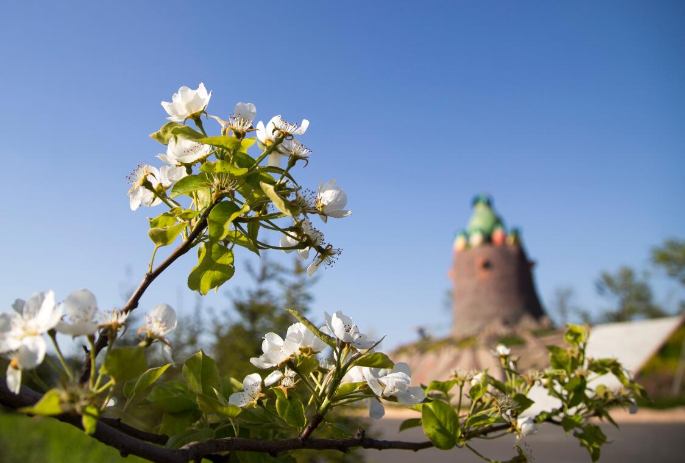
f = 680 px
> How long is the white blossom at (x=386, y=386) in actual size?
About 1.8 in
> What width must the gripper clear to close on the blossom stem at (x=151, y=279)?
About 0.2 in
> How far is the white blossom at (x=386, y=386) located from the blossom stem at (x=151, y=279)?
About 5.5 in
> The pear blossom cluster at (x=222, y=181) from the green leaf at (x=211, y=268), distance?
About 2.1 in
